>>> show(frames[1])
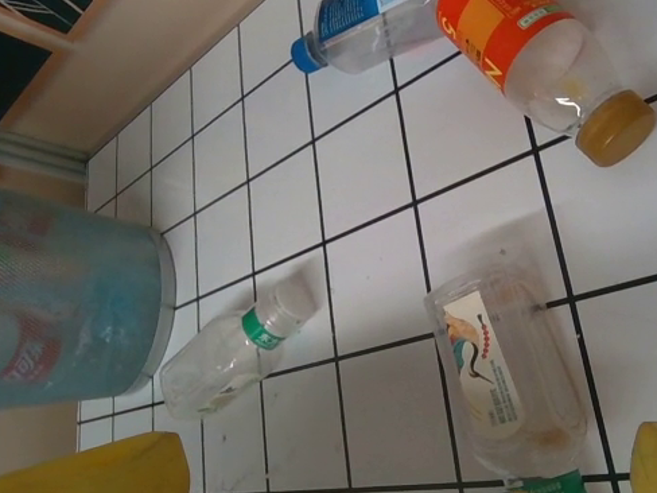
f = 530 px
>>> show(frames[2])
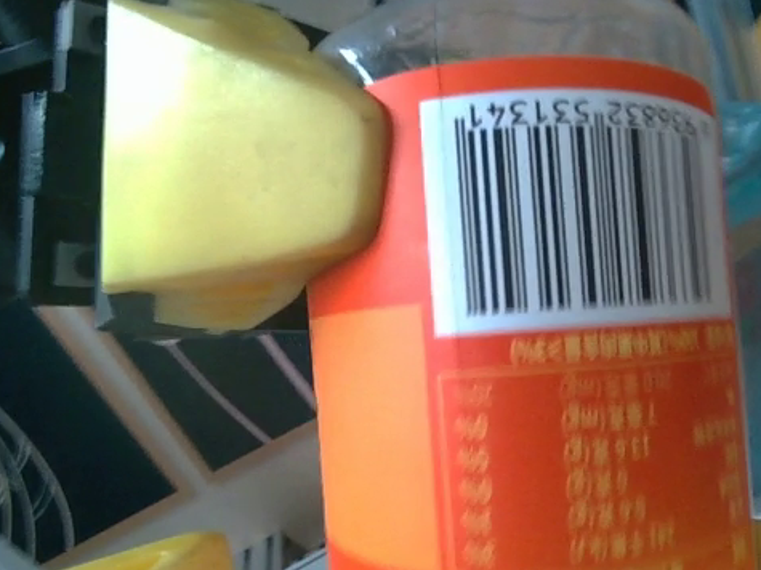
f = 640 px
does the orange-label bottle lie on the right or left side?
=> Right
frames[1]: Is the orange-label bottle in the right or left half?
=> Right
